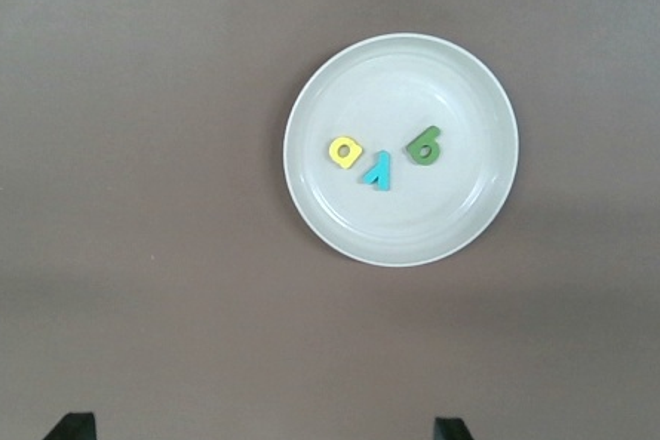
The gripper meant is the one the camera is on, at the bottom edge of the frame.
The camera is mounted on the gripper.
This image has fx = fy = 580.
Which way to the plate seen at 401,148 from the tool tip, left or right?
Should be right.
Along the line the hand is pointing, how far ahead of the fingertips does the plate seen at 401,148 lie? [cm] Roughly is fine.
About 35 centimetres, forward only.
